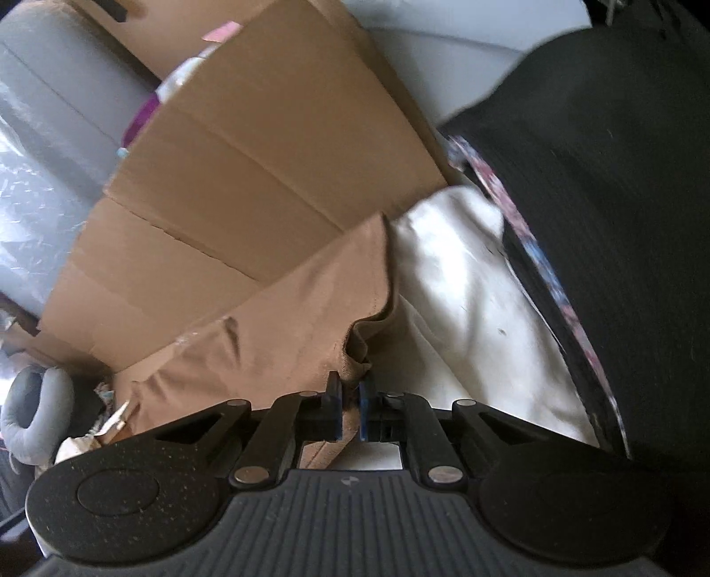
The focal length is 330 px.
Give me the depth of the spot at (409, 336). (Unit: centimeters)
The depth is 19.5cm.
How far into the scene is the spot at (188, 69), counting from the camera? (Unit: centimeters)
Roughly 22.7cm.
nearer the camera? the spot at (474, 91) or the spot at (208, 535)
Should be the spot at (208, 535).
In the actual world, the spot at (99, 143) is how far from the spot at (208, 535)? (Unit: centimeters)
It comes to 51.7cm.
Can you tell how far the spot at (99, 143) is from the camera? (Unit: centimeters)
Around 33.0cm.
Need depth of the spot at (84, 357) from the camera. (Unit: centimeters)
54.1cm, roughly.
